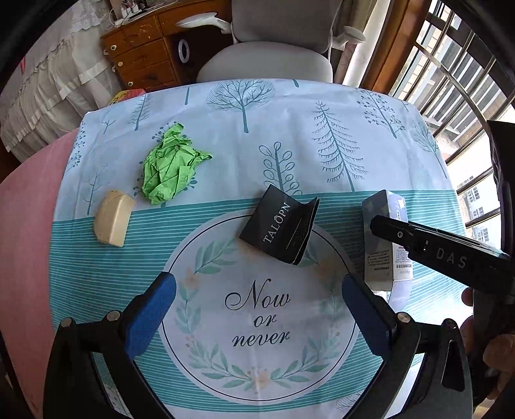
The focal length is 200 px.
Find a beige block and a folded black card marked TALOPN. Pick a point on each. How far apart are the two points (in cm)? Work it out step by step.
Beige block: at (113, 217), depth ≈ 16.3 cm
Folded black card marked TALOPN: at (281, 227), depth ≈ 17.7 cm
Gap across the image ≈ 16.9 cm
Depth gap = 17.7 - 16.3 = 1.4 cm
Distance = √(gap across the image² + depth gap²) = √(16.9² + 1.4²) = 17.0 cm
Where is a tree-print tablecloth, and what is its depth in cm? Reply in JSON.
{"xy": [321, 129], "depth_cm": 22.1}
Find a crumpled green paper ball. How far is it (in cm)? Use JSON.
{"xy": [169, 164], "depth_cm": 16.3}
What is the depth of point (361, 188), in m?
0.196
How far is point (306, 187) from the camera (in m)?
0.197
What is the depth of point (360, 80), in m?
0.661
